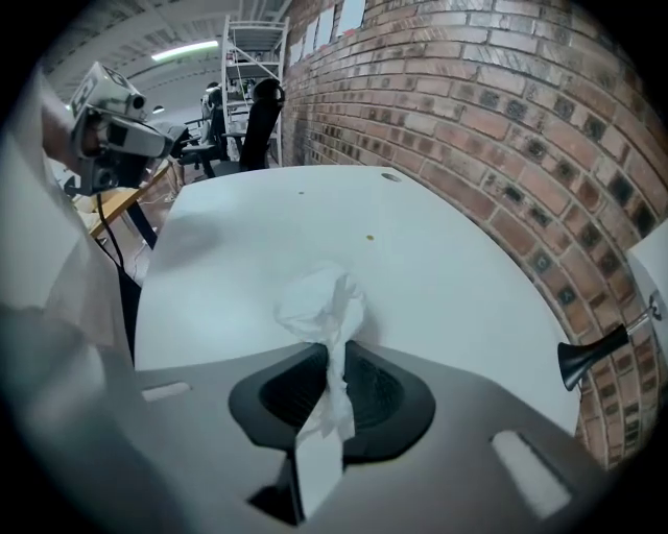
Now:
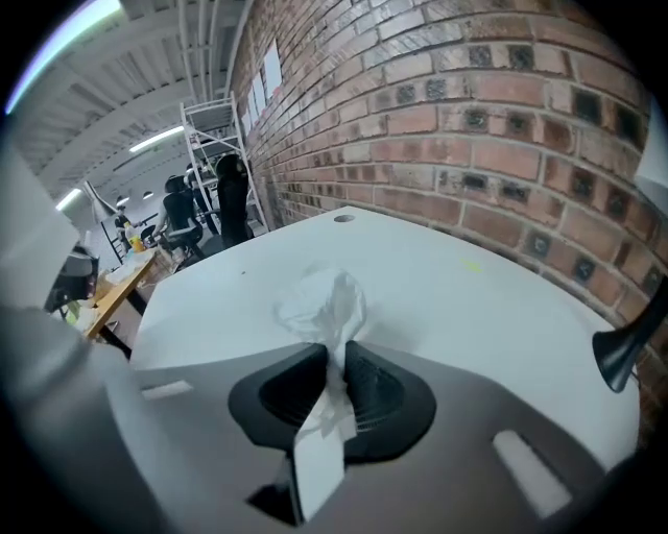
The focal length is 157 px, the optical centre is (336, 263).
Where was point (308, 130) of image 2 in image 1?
[374, 82]
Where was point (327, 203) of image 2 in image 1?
[367, 158]
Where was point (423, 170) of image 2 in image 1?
[477, 165]
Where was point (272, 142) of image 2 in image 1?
[323, 80]
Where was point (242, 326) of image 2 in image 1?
[315, 237]
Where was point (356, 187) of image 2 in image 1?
[407, 153]
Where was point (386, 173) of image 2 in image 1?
[442, 153]
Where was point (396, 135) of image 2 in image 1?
[465, 126]
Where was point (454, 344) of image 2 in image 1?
[479, 296]
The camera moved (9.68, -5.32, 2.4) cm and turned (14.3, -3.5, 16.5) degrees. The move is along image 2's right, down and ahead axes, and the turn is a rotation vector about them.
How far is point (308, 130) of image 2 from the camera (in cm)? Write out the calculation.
Match in image 1: (374, 82)
Lens distortion: too large to triangulate
Depth ≈ 51.2 cm
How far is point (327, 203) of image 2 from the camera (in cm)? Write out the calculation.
Match in image 1: (367, 158)
Lens distortion: too large to triangulate
Depth ≈ 64.0 cm
